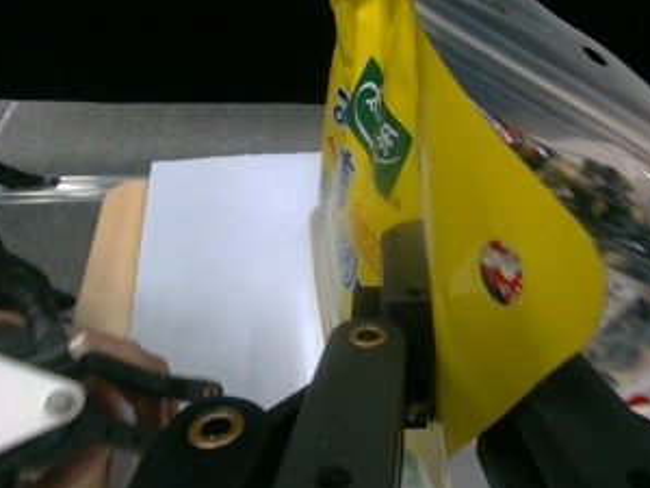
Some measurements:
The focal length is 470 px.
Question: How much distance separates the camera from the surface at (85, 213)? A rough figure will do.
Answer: Approx. 128 centimetres

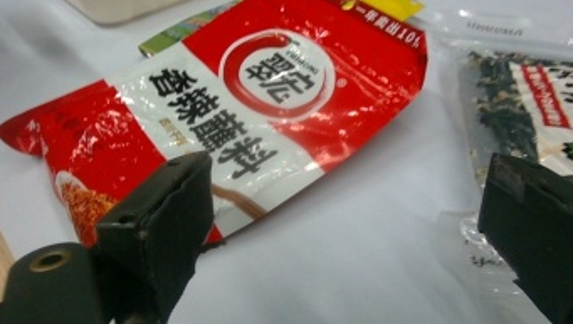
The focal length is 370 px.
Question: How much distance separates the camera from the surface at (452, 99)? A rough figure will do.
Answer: Approx. 24 centimetres

